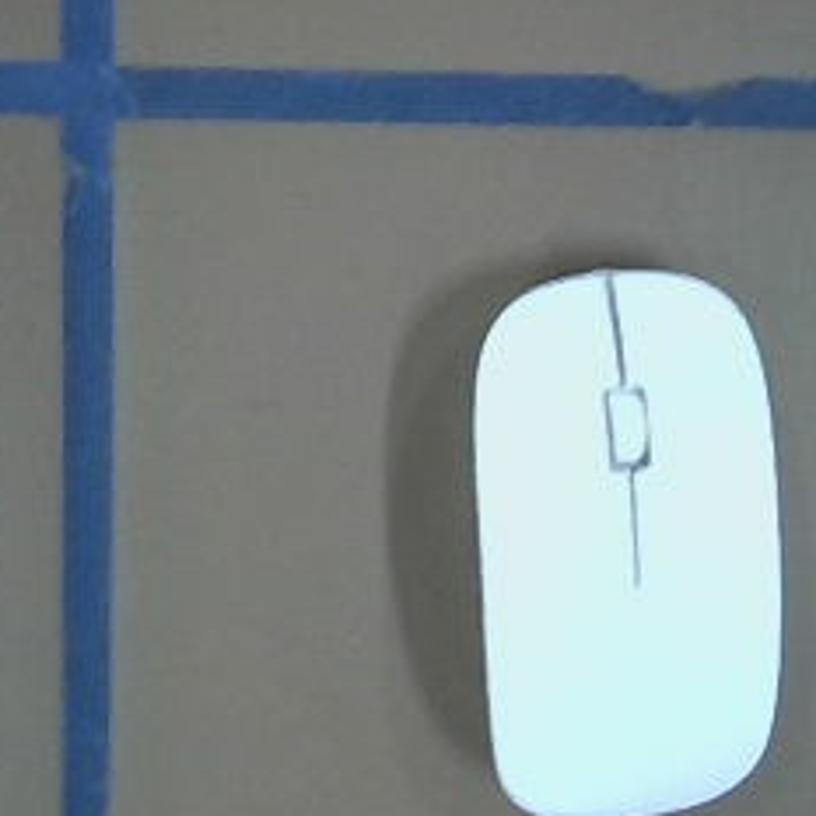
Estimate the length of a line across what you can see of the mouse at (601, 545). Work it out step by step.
Real span ≈ 5.7 cm
Opposite edges: (482, 553), (779, 535)
Span in pixels = sqrt((779 - 482)^2 + (553 - 535)^2) = 298 px
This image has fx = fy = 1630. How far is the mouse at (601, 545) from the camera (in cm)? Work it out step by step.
Depth = focal length * real span / span in pixels = 1630 * 5.7 / 298 = 31.2 cm
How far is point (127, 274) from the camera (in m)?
0.314
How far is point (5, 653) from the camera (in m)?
0.328
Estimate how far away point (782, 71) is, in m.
0.314
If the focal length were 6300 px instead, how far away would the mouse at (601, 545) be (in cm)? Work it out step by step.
Depth = focal length * real span / span in pixels = 6300 * 5.7 / 298 = 120.5 cm
